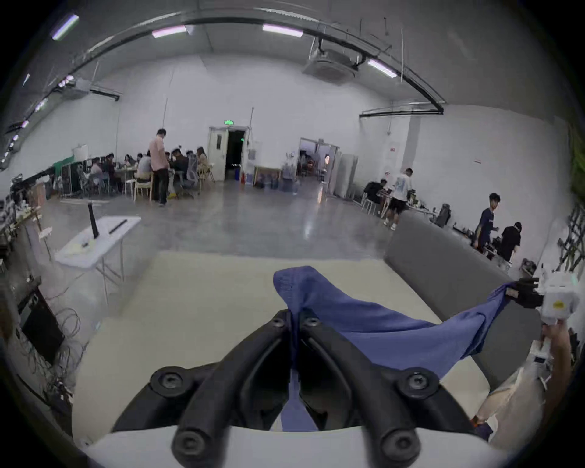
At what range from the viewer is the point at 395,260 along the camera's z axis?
130.2 centimetres

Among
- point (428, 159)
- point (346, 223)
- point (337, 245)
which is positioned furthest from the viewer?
point (428, 159)

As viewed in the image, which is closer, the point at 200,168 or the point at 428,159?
the point at 200,168

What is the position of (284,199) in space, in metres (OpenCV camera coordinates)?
(-0.247, -1.035, 5.028)

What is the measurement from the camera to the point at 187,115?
15.048 ft

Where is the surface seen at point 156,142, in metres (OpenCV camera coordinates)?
(-2.825, -1.901, 2.520)

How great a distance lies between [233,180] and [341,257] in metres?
5.730

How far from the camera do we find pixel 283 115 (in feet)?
18.036

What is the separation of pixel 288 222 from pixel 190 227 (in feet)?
5.852

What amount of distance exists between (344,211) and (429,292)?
427.3cm

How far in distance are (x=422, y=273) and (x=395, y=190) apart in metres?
3.665

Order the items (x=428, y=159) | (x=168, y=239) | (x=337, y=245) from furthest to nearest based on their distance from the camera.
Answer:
(x=428, y=159) → (x=337, y=245) → (x=168, y=239)

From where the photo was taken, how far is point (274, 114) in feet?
17.740

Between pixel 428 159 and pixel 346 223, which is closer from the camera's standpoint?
pixel 346 223

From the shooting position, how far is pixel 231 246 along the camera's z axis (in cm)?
220.6

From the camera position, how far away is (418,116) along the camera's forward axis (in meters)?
5.186

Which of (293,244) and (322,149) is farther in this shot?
(322,149)

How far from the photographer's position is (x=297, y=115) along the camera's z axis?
220.64 inches

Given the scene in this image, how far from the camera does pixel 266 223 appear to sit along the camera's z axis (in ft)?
10.201

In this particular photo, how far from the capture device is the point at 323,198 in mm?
6045

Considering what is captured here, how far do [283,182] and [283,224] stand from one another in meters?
3.192

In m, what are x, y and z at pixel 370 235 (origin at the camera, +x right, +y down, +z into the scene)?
(1.690, 0.024, 3.549)

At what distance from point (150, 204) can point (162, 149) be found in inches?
49.96
